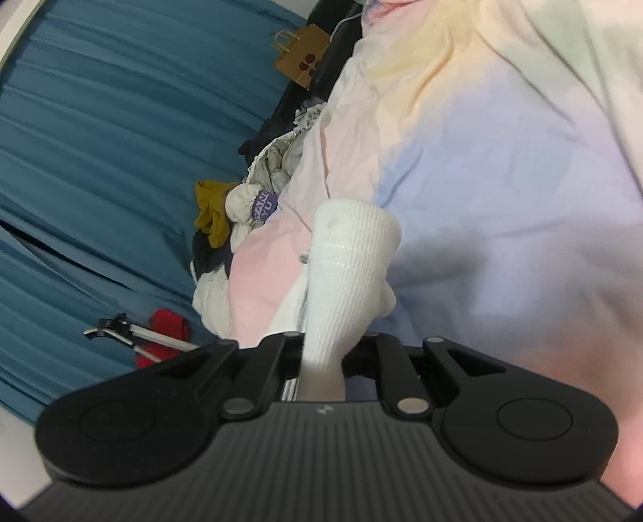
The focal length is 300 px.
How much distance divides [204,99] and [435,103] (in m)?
1.250

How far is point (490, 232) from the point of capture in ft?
0.545

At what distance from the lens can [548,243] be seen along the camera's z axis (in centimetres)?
13.5

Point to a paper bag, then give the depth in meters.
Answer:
[301, 56], 1.038 meters

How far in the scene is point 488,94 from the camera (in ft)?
0.593

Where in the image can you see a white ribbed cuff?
(349, 257)

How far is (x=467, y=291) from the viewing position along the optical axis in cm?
16.9

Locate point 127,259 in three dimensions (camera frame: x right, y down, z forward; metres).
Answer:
(-0.914, 0.035, 1.151)

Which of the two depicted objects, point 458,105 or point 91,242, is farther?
point 91,242

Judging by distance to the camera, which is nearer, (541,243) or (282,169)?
(541,243)

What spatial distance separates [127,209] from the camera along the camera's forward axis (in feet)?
3.664

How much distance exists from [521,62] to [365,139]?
18.2 cm

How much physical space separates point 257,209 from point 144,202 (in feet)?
2.404

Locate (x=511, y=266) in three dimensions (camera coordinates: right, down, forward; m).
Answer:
(0.108, 0.008, 0.151)

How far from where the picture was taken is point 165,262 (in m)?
1.224

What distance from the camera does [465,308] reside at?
0.166m

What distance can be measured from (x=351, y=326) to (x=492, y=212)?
0.131 metres

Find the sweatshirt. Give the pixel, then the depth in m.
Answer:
[241, 209], 0.796 m

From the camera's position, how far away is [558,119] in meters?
0.135

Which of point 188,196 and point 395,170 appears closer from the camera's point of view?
point 395,170
